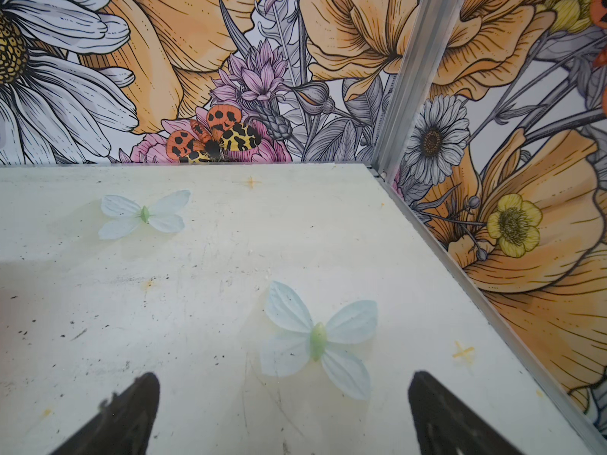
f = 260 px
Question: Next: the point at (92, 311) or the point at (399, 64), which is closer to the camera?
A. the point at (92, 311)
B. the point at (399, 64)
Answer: A.

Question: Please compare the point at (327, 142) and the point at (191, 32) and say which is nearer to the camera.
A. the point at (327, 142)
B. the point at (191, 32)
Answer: B.

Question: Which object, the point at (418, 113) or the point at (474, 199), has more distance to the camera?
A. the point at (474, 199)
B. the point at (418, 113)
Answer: B.

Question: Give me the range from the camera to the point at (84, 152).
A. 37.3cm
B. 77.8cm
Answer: A.

